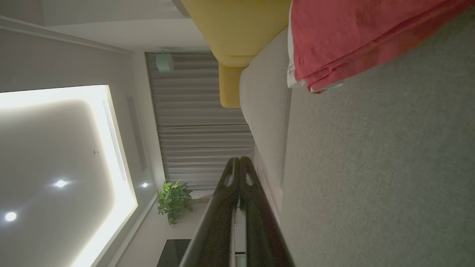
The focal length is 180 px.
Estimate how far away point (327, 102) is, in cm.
21.9
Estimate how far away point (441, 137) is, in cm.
10.1
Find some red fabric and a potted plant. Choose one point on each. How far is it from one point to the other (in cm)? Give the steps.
Red fabric: pixel (353, 33), depth ≈ 10.5 cm
Potted plant: pixel (173, 197), depth ≈ 334.3 cm
Gap in the image plane ≈ 157.8 cm
Depth gap = 334.3 - 10.5 = 323.8 cm
Total distance = √(gap in the image plane² + depth gap²) = √(157.8² + 323.8²) = 360.2 cm
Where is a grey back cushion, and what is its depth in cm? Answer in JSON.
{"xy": [264, 92], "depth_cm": 70.9}
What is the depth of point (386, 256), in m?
0.139
